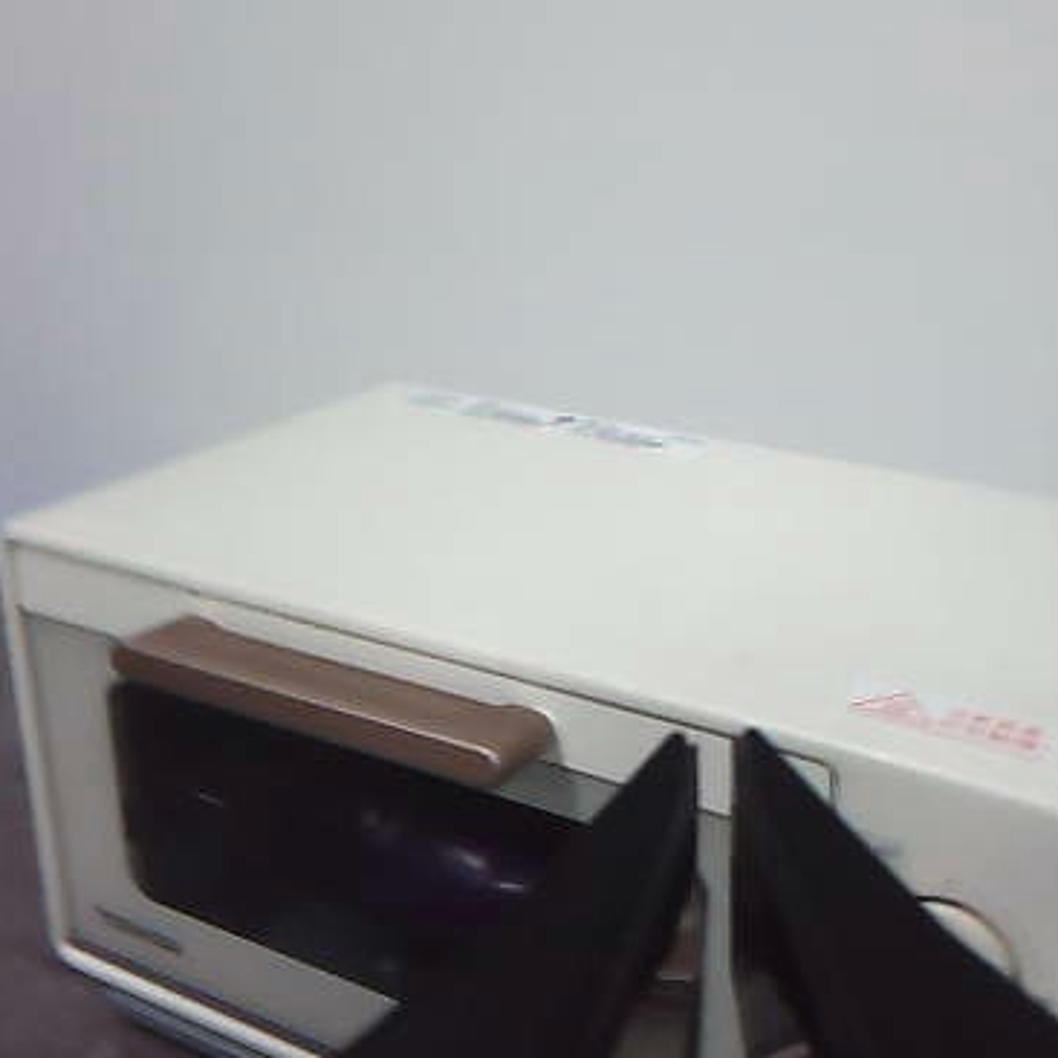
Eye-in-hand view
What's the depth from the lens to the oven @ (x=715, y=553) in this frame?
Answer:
42.8 cm.
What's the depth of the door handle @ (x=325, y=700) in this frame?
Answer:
35.9 cm.
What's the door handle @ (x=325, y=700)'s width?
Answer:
2.2 cm.
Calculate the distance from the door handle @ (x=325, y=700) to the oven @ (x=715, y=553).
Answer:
13.3 cm.
